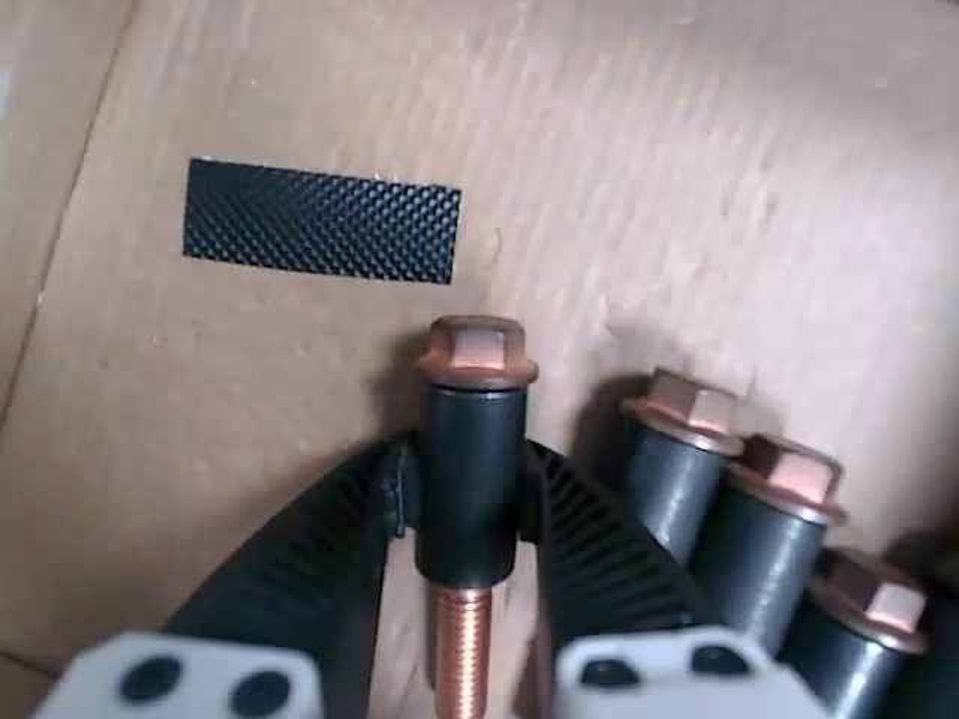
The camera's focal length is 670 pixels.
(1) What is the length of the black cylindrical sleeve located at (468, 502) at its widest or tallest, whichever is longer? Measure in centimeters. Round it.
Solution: 4 cm
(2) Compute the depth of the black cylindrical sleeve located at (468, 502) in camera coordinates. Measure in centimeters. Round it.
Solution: 12 cm
